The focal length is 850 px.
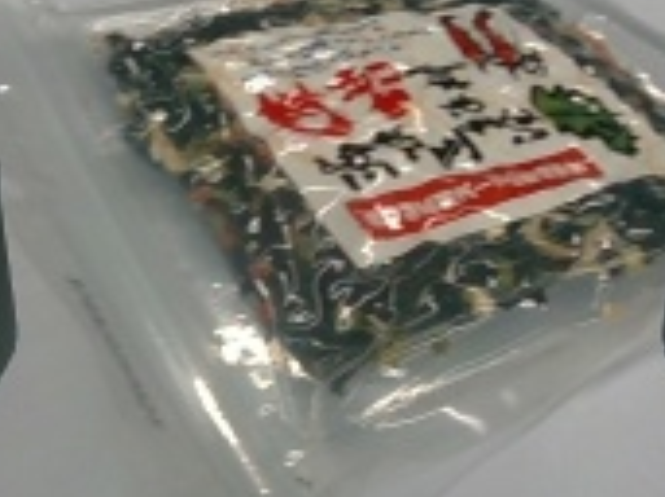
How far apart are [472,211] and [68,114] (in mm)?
119

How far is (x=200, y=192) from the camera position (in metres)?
0.213

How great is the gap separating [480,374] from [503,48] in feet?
0.379

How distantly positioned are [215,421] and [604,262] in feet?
0.345

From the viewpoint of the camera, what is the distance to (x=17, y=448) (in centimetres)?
16.5

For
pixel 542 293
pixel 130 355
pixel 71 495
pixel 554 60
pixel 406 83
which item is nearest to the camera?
pixel 71 495

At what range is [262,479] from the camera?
171mm

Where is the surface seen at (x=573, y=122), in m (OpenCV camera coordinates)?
(0.069, -0.037, 0.247)

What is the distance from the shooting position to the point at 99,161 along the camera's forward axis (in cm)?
23.0

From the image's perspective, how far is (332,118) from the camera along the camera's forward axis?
22.3 centimetres

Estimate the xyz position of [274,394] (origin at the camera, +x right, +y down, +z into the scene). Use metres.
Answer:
(-0.013, 0.032, 0.186)

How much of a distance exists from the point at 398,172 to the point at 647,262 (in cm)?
6.8

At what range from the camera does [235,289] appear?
0.672 feet

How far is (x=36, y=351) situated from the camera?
18.2 centimetres

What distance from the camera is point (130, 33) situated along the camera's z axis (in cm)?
27.5

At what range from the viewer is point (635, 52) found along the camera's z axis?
1.052 feet

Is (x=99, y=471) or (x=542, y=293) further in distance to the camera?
(x=542, y=293)

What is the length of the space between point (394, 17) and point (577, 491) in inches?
6.09

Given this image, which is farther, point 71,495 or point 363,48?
point 363,48

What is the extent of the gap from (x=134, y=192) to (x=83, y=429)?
74mm

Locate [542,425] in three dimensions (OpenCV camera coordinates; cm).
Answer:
(4.7, 4.0, 19.3)

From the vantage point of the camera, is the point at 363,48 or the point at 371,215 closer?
the point at 371,215

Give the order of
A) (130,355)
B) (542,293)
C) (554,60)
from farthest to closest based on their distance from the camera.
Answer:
1. (554,60)
2. (542,293)
3. (130,355)
